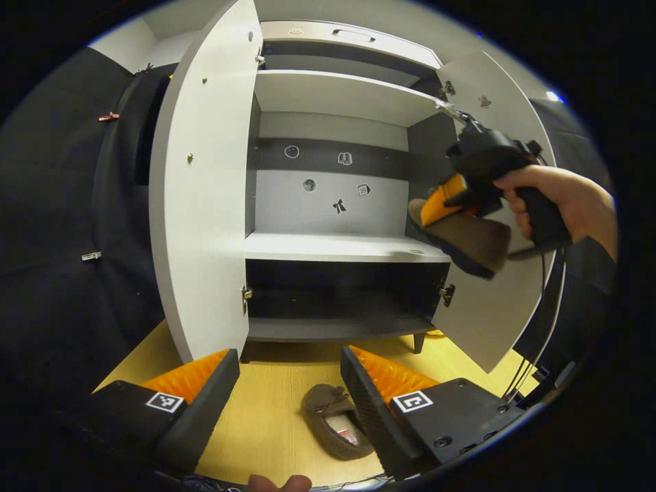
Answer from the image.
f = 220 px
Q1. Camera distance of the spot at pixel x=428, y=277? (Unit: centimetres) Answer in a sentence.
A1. The estimated depth of the spot at pixel x=428, y=277 from the camera is 55.3 cm.

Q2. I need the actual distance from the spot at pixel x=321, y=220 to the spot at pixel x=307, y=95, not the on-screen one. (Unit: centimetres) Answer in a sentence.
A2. The Euclidean distance from the spot at pixel x=321, y=220 to the spot at pixel x=307, y=95 measures 43.1 cm.

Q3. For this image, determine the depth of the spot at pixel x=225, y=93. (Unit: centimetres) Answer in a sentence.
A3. The depth at the spot at pixel x=225, y=93 is 18.4 cm.

